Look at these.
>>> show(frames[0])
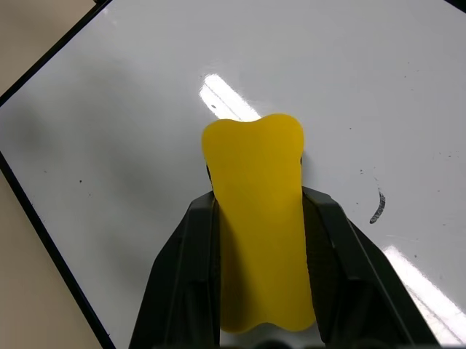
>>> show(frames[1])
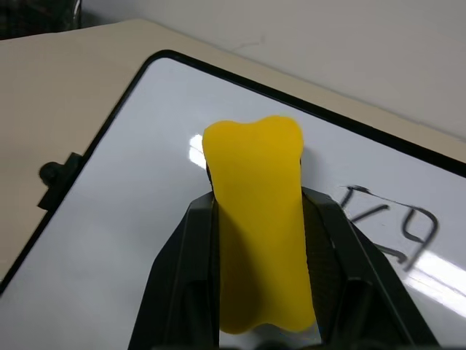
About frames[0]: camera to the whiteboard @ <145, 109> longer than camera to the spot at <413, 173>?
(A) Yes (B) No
(A) Yes
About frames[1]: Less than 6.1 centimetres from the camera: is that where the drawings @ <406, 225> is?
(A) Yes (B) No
(B) No
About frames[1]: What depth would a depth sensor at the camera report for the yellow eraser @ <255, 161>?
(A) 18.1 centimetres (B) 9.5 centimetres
(B) 9.5 centimetres
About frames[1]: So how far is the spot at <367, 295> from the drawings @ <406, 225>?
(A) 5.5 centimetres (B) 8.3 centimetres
(A) 5.5 centimetres
